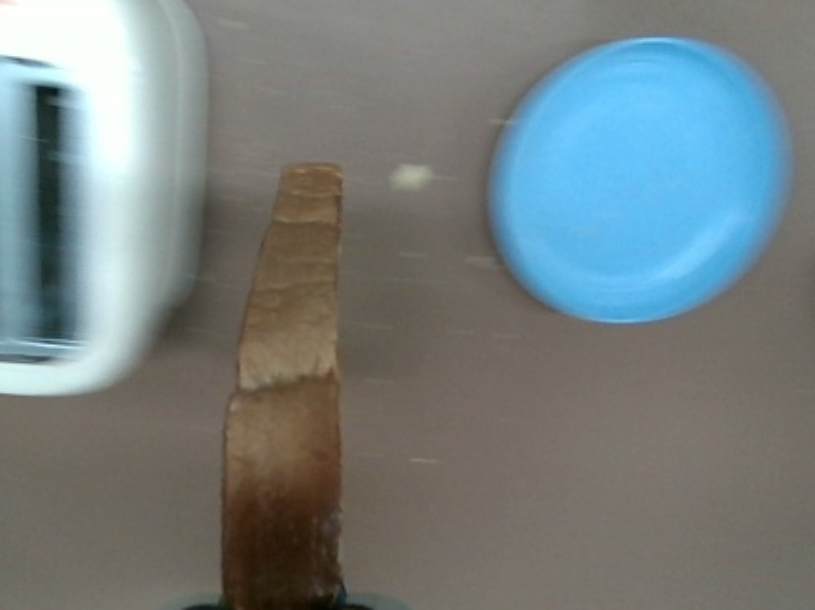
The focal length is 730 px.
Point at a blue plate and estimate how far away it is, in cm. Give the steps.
Pixel: (642, 166)
Opposite edges: (639, 40), (639, 321)
Span in the image = 321 − 40 = 281 px
Actual span ≈ 19.8 cm
Depth = focal length × actual span / span in the image = 730 × 19.8 / 281 = 51.4 cm
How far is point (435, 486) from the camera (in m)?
0.591
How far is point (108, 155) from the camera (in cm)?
34.4
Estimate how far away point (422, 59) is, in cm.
49.2
